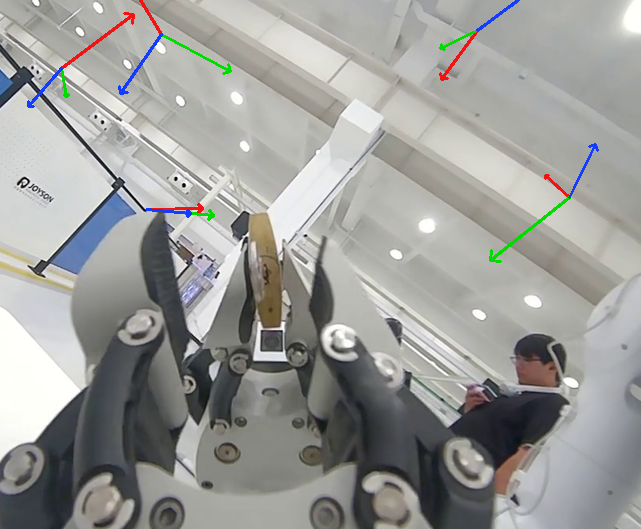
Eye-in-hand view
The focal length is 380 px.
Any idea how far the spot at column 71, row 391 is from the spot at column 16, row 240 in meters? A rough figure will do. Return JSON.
{"result_m": 2.9}

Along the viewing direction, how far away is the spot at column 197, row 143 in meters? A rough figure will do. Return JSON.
{"result_m": 6.5}

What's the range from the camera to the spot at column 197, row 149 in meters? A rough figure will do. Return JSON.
{"result_m": 6.5}

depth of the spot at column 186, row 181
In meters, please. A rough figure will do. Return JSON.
{"result_m": 6.2}

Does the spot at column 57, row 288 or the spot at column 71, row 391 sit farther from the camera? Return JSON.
{"result": "spot at column 57, row 288"}

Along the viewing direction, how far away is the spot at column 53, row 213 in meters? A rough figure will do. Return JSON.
{"result_m": 2.8}

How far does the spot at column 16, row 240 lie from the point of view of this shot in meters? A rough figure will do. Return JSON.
{"result_m": 2.6}

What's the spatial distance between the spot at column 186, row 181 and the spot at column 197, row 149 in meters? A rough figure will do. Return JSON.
{"result_m": 0.7}

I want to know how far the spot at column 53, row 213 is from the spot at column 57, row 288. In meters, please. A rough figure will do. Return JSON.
{"result_m": 0.7}

